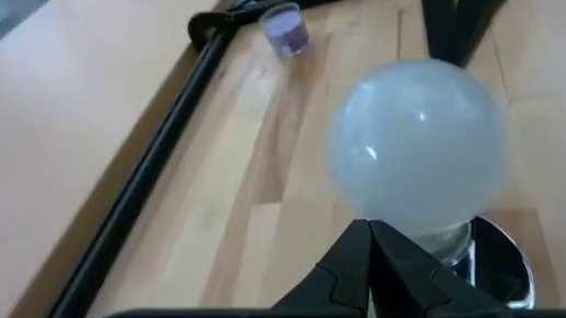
* **the small purple cup located at (283, 26) - width (centimeters):** 4.5
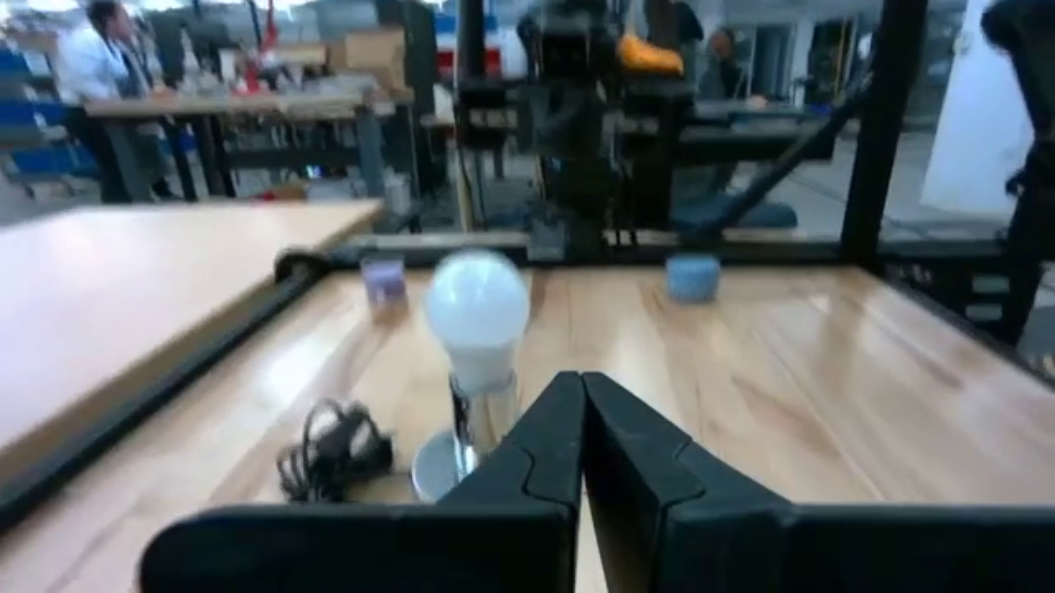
* **the bulb located at (478, 303) - width (centimeters):** 5.5
